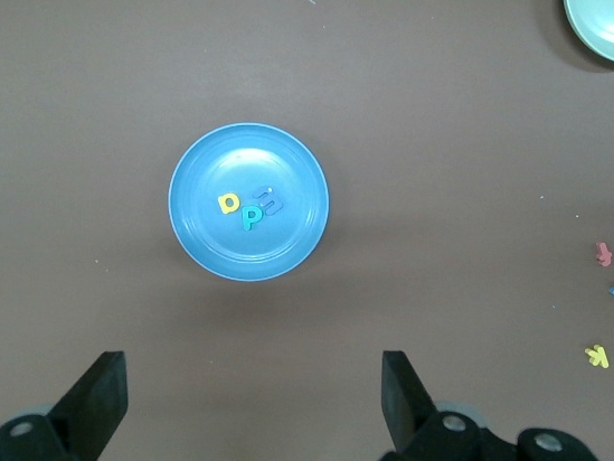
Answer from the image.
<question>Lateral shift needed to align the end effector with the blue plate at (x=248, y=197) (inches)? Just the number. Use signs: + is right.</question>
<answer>-1.3</answer>
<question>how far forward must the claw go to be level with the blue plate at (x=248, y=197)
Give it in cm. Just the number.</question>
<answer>39.3</answer>
